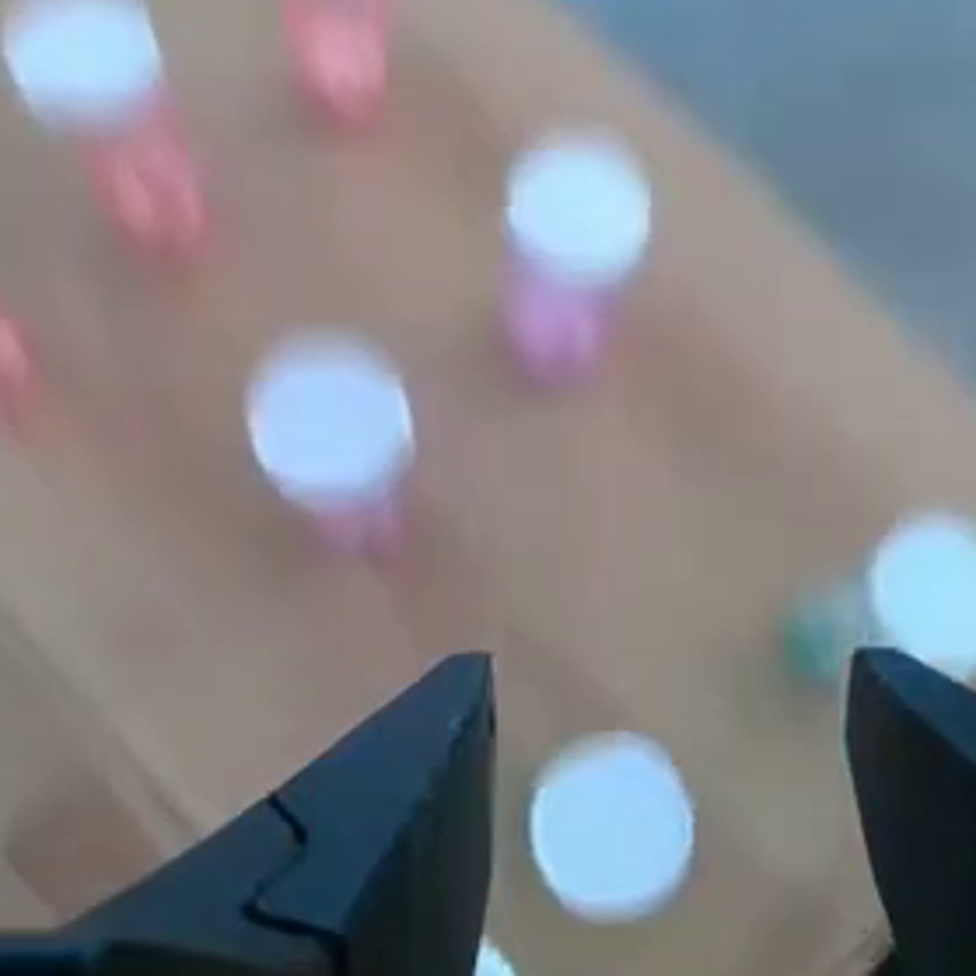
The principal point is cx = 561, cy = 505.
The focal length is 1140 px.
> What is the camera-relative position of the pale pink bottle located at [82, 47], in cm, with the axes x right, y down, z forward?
(-9.2, -8.3, 20.6)
